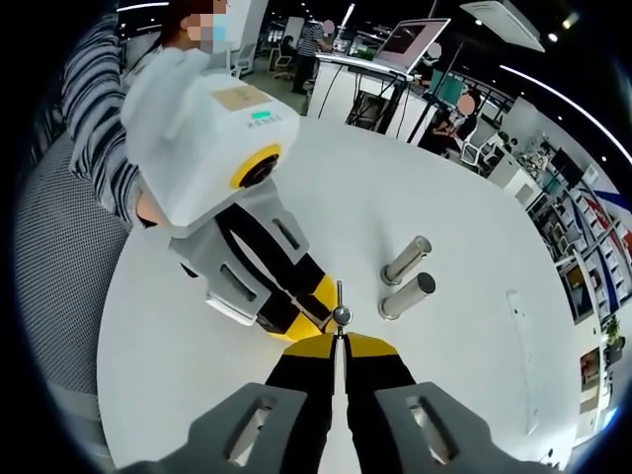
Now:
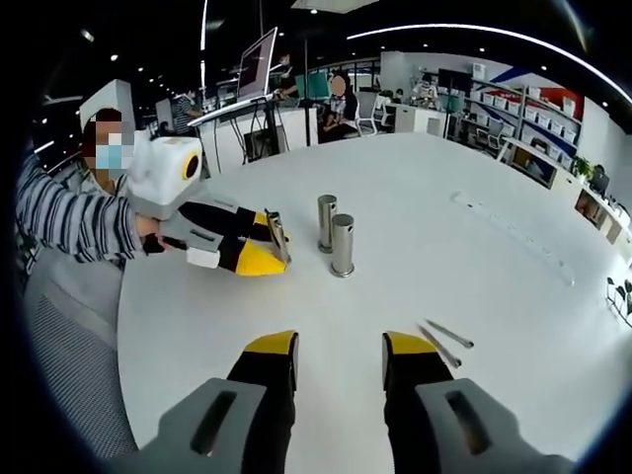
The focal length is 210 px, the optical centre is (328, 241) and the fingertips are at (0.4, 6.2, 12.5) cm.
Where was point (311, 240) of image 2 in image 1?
[377, 259]
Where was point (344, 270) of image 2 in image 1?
[390, 313]
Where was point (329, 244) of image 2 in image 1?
[393, 277]
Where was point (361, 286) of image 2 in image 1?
[394, 338]
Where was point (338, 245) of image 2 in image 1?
[404, 299]
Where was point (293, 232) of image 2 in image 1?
[362, 238]
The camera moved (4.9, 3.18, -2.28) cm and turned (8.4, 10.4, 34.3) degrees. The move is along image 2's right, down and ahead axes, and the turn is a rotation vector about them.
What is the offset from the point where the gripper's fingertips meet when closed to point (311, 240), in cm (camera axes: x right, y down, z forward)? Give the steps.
In image 1: (377, 259)
Lens distortion: small
Corrected for the turn = (377, 259) rotated by (-8.4, -10.4, -34.3) degrees = (351, 268)
Parallax in x = 351 - 311 = 40 px
Pixels from centre = 351 - 328 = 23 px
Depth = (focal length * move right - pixels from centre * move ahead) / parallax = (210 * 4.9 - 23 * (-2.28)) / 40 = (1029 - (-52.44)) / 40 = 1081.44 / 40 = 27.0 cm
Right of the camera = (x - centre x) * depth / focal length = (311 - 328) * 27.0 / 210 = -2.2 cm
Down from the camera = (y - centre y) * depth / focal length = (240 - 241) * 27.0 / 210 = -0.1 cm
From the fingertips = (right, down, depth) - fingertips = (-2.2, -0.1, 27.0) - (0.4, 6.2, 12.5) = (-2.6, -6.3, 14.5) cm
Between the fingers? no
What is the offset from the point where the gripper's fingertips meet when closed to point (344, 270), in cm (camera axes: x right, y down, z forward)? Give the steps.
In image 1: (390, 313)
Lens distortion: too large to triangulate
Depth by eye: about 21.1 cm
Right of the camera = (x - centre x) * depth / focal length = (344 - 328) * 21.1 / 210 = 1.6 cm
Down from the camera = (y - centre y) * depth / focal length = (270 - 241) * 21.1 / 210 = 2.9 cm
From the fingertips = (right, down, depth) - fingertips = (1.6, 2.9, 21.1) - (0.4, 6.2, 12.5) = (1.2, -3.3, 8.6) cm
Between the fingers? no
